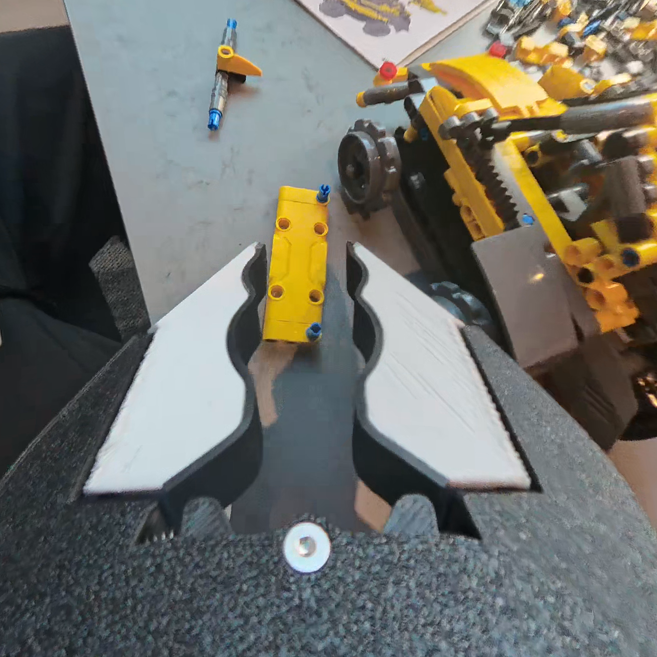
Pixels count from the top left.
Input: When you look at this photo, can you tell me which of the two, point (530, 221) or point (339, 621), is positioned farther away from the camera that took it? Tell me briefly.
Output: Of point (530, 221) and point (339, 621), the one farther from the camera is point (530, 221).
Input: From the camera, how far is point (367, 13)? Measure in centimeters. Tell me briefly.
Output: Point (367, 13) has a depth from the camera of 22.5 cm.
Input: What is the distance between the camera and point (380, 232)? Measure in centimeters. Tell me briefly.
Output: Relative to the camera, point (380, 232) sits at a depth of 19.1 cm.
